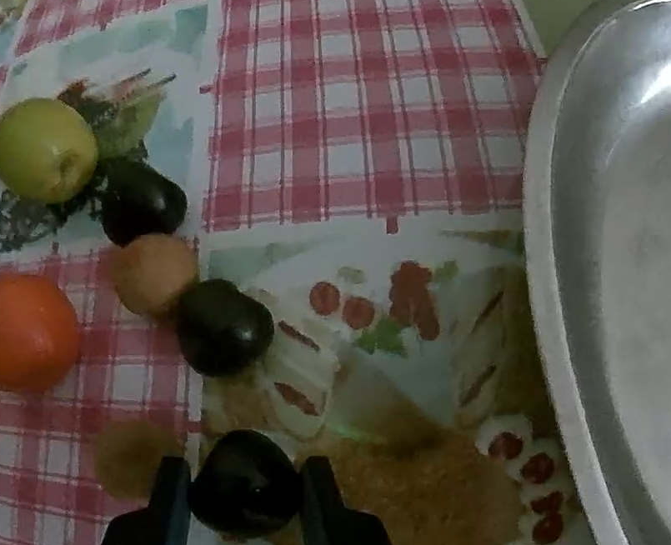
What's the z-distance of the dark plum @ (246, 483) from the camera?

I'd estimate 10.8cm.

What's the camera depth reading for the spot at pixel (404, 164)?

15.8cm, roughly.

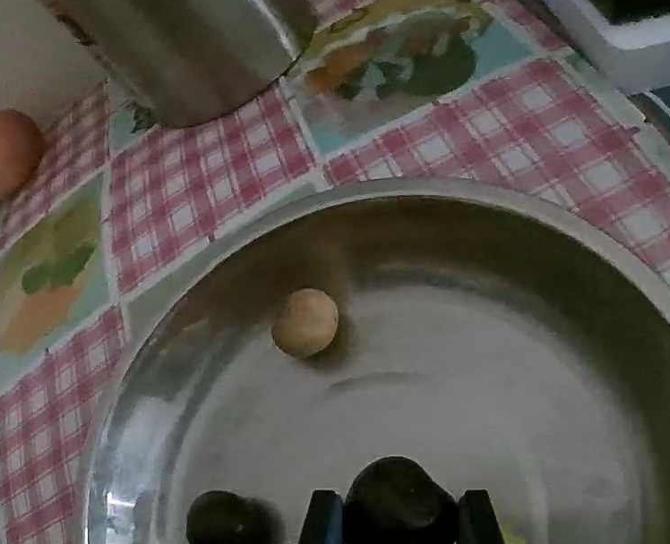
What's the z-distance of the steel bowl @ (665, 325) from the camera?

I'd estimate 13.1cm.

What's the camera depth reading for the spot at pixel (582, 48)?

22.6cm, roughly.

